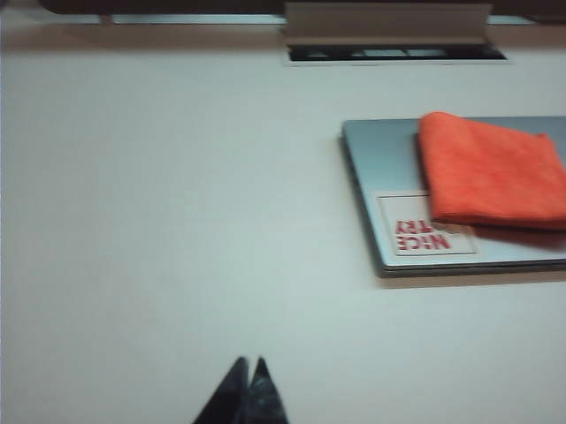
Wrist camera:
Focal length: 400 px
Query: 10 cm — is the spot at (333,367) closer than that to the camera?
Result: No.
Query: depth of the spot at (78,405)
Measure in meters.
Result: 0.294 m, roughly.
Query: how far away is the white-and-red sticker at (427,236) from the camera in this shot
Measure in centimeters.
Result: Roughly 38.8 cm.
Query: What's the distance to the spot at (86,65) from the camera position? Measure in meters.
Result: Around 0.622 m.
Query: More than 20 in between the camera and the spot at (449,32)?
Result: Yes.
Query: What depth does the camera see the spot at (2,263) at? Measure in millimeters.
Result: Estimated at 375 mm.
